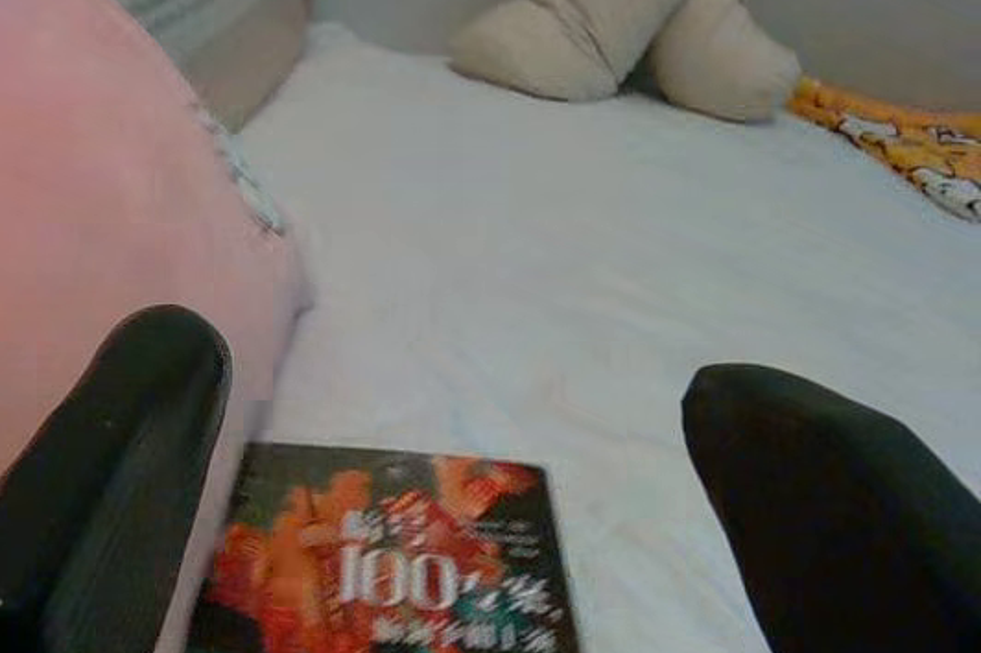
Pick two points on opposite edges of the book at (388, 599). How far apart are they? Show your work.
True size ~ 13.9 cm
Endpoints: (200, 599), (568, 599)
Size in pixels = 568 - 200 = 368 px
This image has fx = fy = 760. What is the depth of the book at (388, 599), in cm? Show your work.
Depth = focal length * true size / size in pixels = 760 * 13.9 / 368 = 28.7 cm
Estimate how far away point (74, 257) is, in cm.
19.3
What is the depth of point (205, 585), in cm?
28.0
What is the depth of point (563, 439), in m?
0.40
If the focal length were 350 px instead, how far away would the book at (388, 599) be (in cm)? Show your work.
Depth = focal length * true size / size in pixels = 350 * 13.9 / 368 = 13.2 cm
